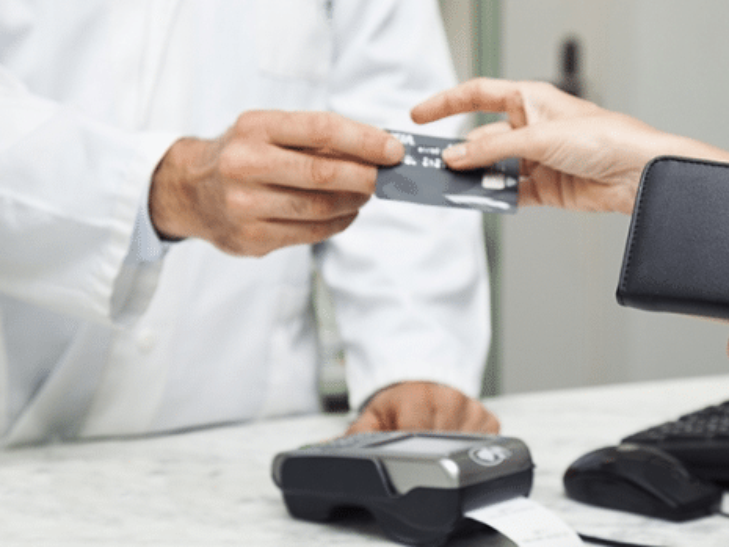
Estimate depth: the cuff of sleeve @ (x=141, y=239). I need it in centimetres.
102.1 centimetres
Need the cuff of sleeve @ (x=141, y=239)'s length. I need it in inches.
5.4 inches
